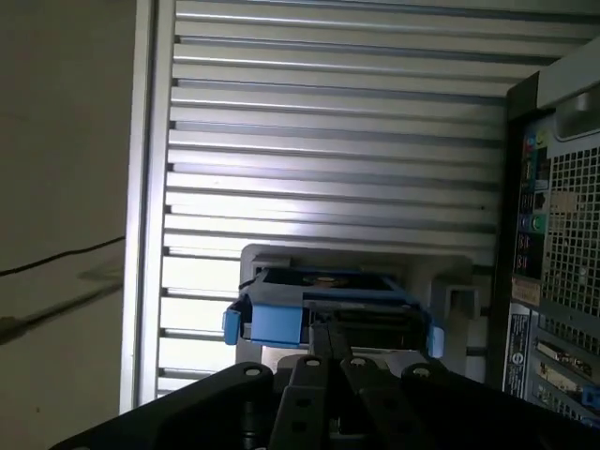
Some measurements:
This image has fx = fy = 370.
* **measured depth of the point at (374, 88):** 333 mm.
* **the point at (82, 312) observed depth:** 1097 mm.
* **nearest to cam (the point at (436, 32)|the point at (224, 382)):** The point at (224, 382).
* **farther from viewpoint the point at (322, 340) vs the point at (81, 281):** The point at (81, 281).
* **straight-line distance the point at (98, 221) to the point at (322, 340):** 1113 mm.
